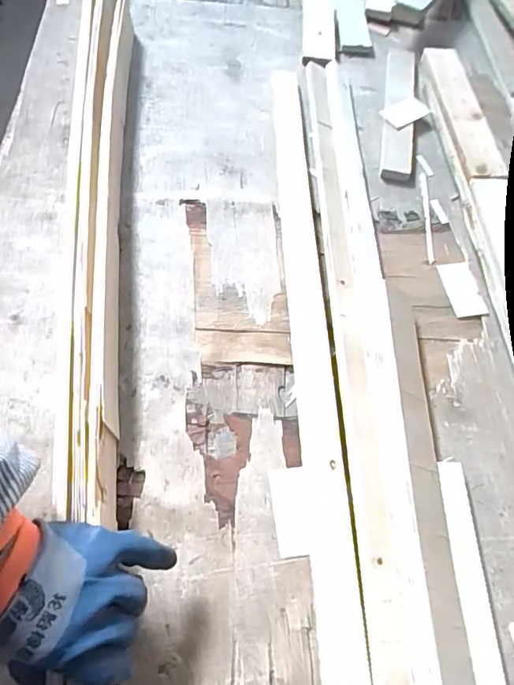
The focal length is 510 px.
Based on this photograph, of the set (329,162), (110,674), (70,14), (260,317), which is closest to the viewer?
(110,674)

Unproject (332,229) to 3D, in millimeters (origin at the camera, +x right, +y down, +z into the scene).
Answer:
(87, -131, 594)

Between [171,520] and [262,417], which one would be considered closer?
[171,520]

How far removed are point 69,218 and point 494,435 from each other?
1.745ft

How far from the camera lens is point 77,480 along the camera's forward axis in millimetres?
416

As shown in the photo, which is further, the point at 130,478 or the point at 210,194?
the point at 210,194

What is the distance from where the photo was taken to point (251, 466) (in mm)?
484

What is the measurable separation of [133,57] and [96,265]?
369 millimetres

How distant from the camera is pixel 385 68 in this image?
29.28 inches

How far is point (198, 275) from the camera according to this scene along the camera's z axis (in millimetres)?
577

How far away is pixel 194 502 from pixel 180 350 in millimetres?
157

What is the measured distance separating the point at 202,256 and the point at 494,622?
0.457 meters

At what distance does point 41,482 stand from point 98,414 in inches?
3.65

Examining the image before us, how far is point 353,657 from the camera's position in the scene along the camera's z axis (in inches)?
16.27

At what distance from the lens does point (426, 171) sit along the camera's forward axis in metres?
0.677

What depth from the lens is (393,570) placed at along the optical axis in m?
0.421

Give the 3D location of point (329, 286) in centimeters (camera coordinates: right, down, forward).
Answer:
(8.0, -6.2, 56.8)

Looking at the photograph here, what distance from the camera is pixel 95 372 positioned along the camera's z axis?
462mm

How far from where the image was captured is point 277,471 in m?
0.483

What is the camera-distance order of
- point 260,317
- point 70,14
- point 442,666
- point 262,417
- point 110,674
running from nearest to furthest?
point 110,674, point 442,666, point 262,417, point 260,317, point 70,14

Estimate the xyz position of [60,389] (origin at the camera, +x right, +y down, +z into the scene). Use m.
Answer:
(-0.194, 0.046, 0.505)

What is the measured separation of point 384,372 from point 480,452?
0.127 metres
